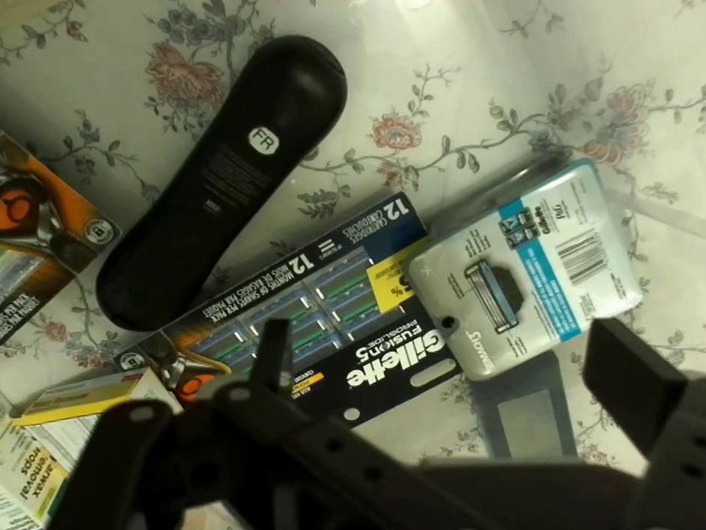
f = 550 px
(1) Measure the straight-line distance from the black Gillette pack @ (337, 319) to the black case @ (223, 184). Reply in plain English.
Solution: About 10.8 cm.
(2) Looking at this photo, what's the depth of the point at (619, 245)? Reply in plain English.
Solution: Its depth is about 30.7 cm.
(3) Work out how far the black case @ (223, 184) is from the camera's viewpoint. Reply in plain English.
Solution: Estimated at 27.7 cm.
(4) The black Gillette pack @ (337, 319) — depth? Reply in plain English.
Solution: It's 33.4 cm away.
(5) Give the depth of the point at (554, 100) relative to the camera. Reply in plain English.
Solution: It's 30.1 cm away.
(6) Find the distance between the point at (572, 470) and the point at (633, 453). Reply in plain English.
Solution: I'd say 38.0 cm.
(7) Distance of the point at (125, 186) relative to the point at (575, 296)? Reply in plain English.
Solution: I get 26.0 cm.
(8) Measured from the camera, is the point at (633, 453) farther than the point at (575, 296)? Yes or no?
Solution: Yes.
